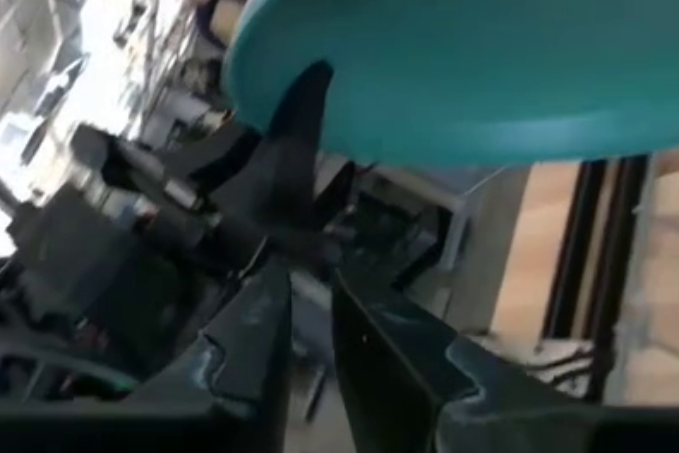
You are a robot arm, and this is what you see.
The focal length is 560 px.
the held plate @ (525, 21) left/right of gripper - right
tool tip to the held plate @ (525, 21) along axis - 9.5 centimetres
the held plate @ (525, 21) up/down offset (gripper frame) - up: 4.2 centimetres
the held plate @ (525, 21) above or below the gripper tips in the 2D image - above
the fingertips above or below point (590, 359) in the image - above
